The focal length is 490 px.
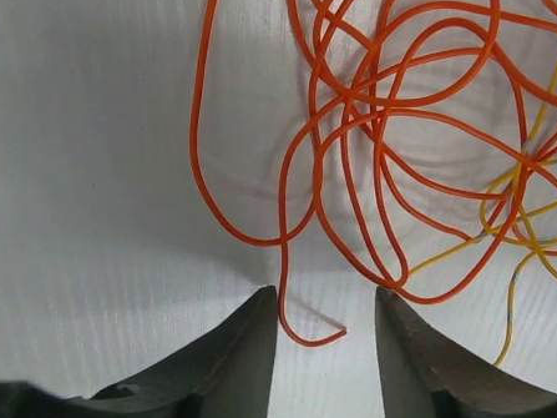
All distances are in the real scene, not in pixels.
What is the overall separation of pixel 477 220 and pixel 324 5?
8.5cm

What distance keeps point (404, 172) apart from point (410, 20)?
1.67 inches

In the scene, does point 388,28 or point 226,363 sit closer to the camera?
point 226,363

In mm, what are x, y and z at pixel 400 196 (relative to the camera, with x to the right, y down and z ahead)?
(36, -3, 146)

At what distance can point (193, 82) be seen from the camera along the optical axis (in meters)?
0.125

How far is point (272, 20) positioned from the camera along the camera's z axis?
12.2 cm

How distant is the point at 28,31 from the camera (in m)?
0.115

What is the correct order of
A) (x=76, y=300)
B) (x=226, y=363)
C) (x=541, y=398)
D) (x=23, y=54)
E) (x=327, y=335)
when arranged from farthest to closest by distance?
(x=327, y=335), (x=76, y=300), (x=23, y=54), (x=226, y=363), (x=541, y=398)

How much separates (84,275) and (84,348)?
2.7 centimetres

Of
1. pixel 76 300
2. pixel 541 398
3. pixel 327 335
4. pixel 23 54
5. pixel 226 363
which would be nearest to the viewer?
pixel 541 398

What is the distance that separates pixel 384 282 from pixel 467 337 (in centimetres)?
5.1

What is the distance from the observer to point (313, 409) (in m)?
0.184

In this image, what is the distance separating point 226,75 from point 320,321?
0.284 feet

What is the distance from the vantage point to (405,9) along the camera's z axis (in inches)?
4.93

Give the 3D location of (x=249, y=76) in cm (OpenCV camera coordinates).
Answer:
(-0.8, -3.3, 12.7)

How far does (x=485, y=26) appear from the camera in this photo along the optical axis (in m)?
0.130

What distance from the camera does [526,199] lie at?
6.21 inches

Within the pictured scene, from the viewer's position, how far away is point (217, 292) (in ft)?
0.503

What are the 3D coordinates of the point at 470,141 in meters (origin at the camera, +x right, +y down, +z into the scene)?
(0.057, -0.020, 0.145)

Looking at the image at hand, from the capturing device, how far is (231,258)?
0.149 m

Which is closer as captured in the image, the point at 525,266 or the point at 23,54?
the point at 23,54

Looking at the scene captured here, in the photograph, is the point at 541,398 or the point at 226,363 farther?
the point at 226,363

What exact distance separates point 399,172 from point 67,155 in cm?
9.0
